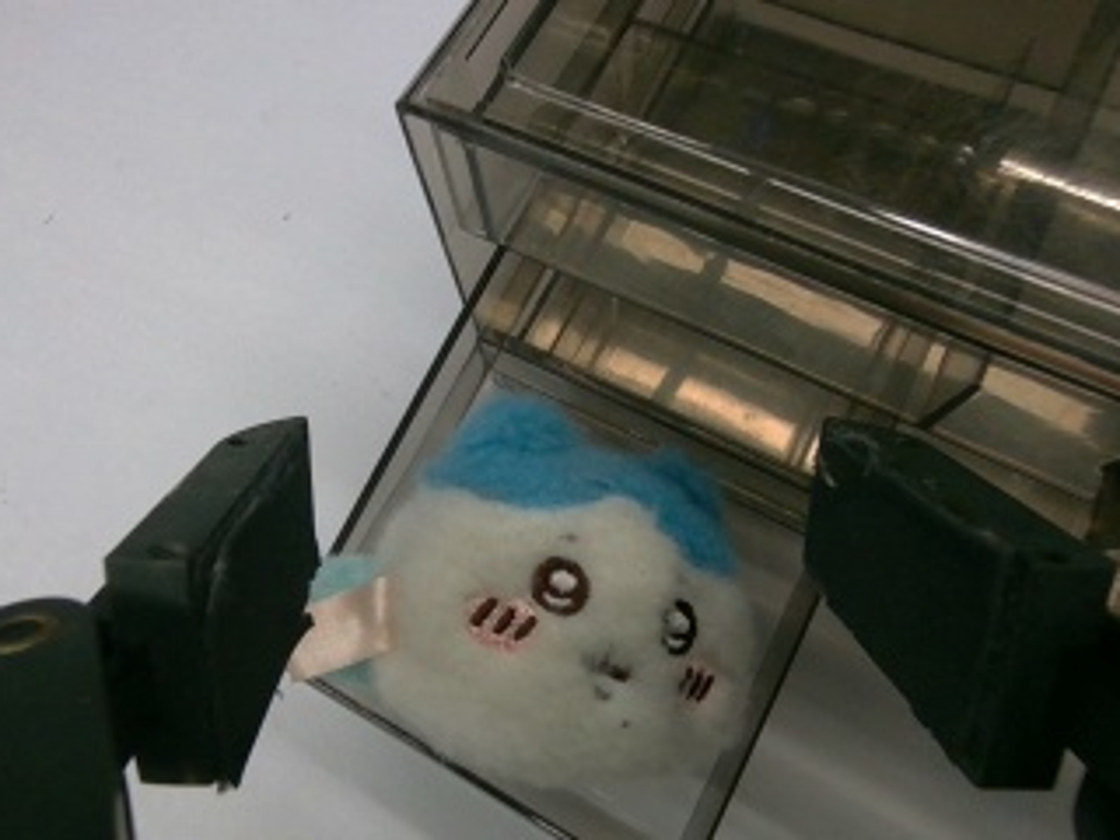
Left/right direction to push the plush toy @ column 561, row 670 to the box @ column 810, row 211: right.
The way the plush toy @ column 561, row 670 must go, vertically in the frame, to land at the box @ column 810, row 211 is up.
